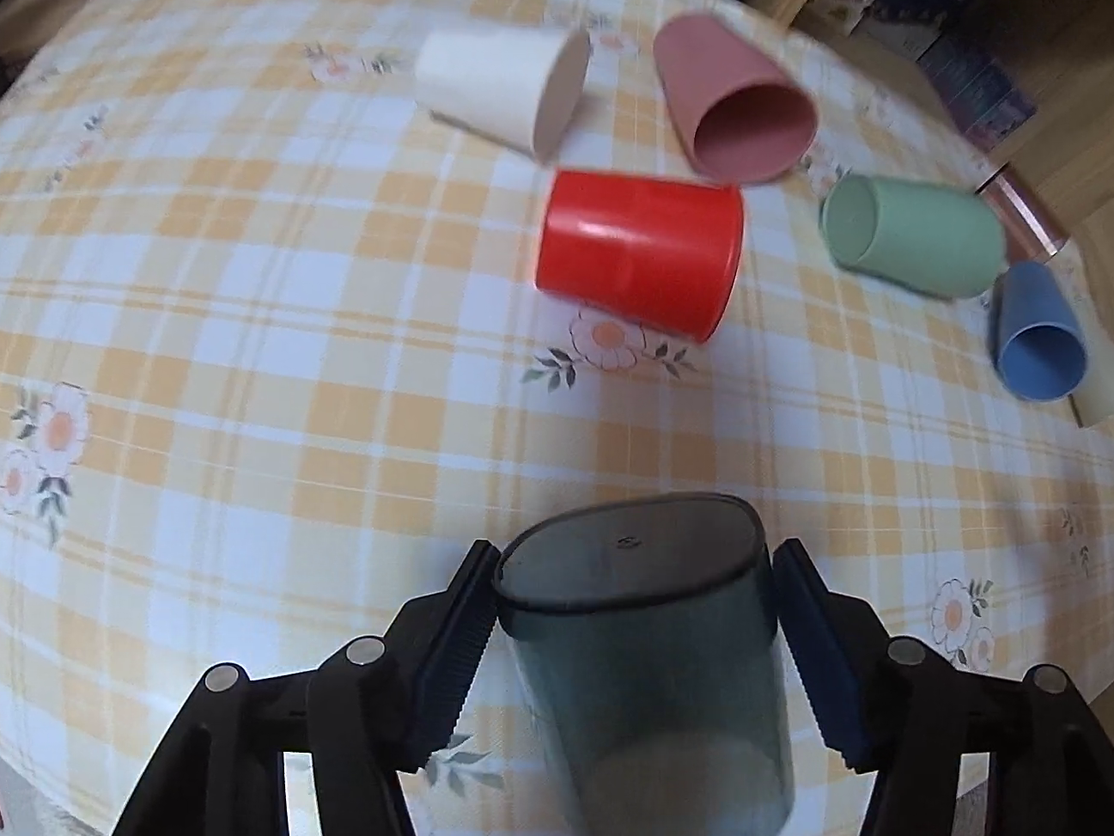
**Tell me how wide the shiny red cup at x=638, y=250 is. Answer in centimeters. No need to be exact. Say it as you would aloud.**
seven centimetres

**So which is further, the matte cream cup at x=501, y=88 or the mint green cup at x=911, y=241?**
the mint green cup

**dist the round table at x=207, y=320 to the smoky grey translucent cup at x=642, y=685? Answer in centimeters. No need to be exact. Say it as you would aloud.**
twenty centimetres

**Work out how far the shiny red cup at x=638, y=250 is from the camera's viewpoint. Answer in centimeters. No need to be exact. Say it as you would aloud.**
seventeen centimetres

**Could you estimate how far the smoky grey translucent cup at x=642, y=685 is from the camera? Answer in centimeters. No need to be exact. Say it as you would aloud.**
nine centimetres

